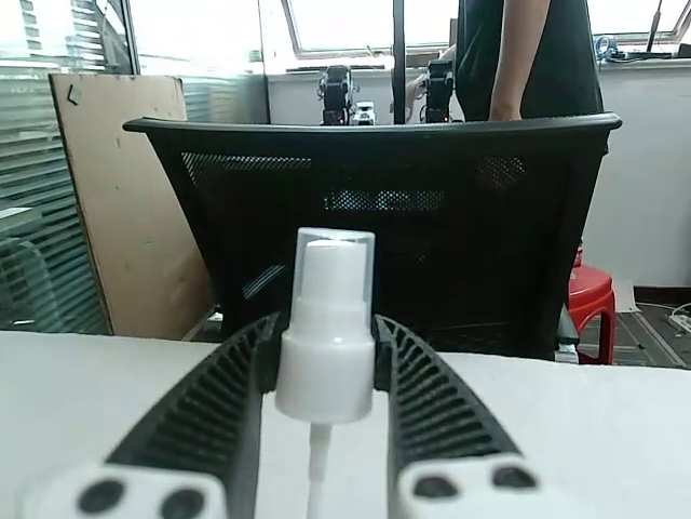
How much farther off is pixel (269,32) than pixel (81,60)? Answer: 91 cm
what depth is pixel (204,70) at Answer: 138 cm
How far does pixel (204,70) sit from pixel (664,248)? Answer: 193 cm
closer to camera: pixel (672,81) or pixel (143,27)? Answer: pixel (143,27)
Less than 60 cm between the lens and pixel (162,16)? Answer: no
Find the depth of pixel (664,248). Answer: 208 cm
